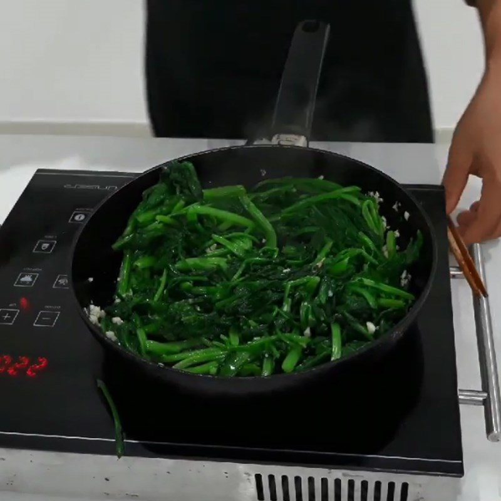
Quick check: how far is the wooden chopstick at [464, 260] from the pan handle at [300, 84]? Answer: approx. 212mm
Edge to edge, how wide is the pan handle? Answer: approx. 32mm
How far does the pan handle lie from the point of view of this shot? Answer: approx. 824mm
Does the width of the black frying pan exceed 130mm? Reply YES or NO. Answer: YES
